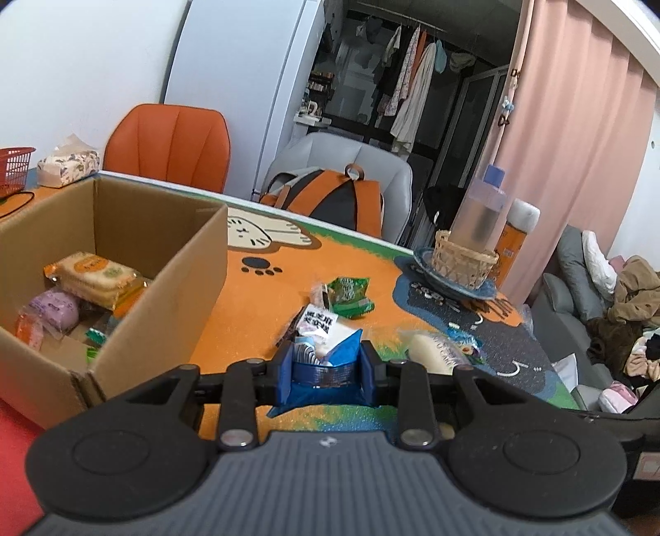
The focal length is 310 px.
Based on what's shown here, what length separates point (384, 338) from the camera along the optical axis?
32.6cm

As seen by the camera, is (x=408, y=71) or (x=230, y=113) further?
(x=408, y=71)

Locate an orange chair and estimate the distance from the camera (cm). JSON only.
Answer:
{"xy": [169, 144], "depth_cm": 95.1}

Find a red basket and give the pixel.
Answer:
(15, 169)

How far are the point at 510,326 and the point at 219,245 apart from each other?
45.1 centimetres

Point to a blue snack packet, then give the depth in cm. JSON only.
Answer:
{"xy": [330, 359], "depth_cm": 13.5}

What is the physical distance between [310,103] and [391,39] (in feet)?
3.090

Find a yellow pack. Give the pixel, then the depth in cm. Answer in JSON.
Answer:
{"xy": [95, 274], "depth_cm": 18.7}

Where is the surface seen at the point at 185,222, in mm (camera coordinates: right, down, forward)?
(-129, -47, 255)

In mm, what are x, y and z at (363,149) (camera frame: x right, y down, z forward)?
(121, -423, 971)

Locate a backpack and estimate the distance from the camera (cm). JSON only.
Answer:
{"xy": [330, 198], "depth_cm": 83.6}

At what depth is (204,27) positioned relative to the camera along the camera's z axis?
0.839 metres

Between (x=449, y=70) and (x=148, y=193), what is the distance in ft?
11.024

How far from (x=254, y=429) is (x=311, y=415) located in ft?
0.547

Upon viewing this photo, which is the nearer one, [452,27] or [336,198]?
[336,198]

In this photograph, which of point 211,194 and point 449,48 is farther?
point 449,48

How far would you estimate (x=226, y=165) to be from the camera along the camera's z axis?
3.261 feet

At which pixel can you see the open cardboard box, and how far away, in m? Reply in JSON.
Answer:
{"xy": [165, 289], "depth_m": 0.144}

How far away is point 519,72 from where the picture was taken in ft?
3.792

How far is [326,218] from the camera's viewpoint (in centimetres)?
80.5

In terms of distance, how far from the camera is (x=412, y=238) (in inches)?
75.73

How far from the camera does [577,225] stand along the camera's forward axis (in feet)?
5.283

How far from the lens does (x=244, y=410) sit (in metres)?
0.071
